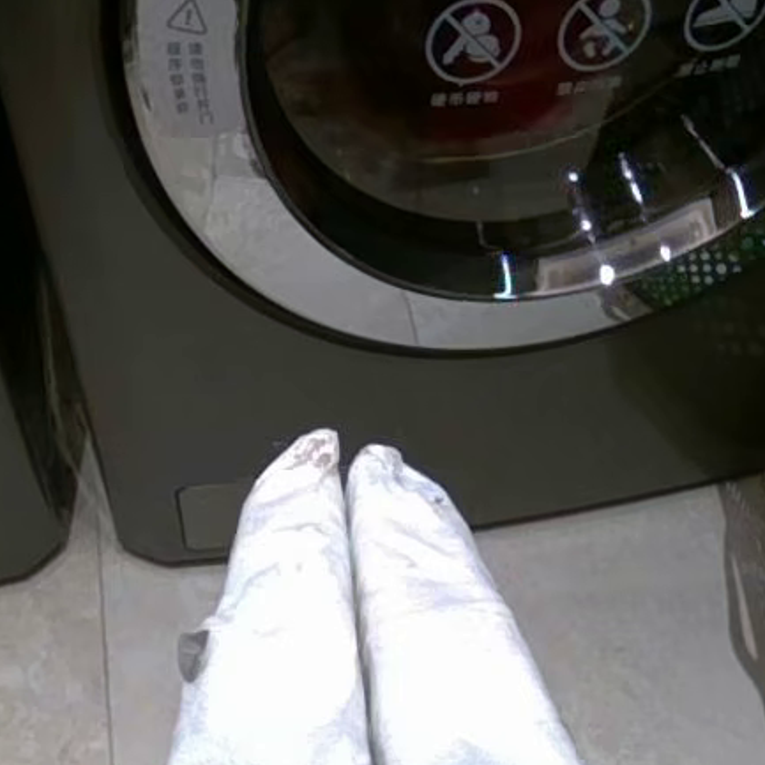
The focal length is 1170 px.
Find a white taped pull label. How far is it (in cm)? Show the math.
Location: (186, 11)
Edges: (139, 57), (236, 52)
Apparent size = √((236 - 139)² + (57 - 52)²) = 97 px
Physical size ≈ 5.2 cm
Depth = focal length × physical size / apparent size = 1170 × 5.2 / 97 = 62.7 cm
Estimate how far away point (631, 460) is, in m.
1.046
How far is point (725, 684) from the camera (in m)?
1.031
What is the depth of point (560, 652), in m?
1.054
